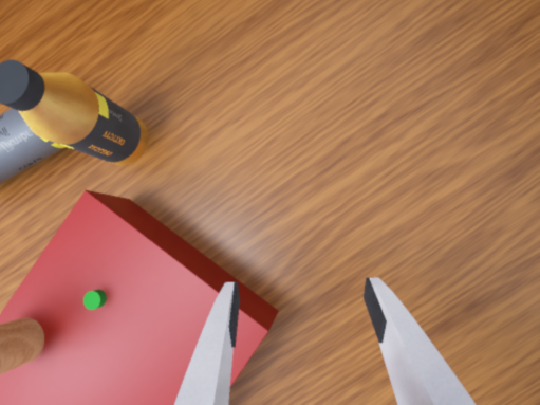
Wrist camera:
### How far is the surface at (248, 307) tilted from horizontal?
90°.

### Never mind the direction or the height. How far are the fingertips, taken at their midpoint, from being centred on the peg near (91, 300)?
16.7 cm.

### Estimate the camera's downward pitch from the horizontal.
80°.

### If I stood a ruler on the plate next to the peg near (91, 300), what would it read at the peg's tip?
0.8 cm.

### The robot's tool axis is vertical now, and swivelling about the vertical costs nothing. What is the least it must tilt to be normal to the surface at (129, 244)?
0°.

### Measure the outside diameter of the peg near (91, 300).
1.4 cm.

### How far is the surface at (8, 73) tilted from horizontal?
0°.

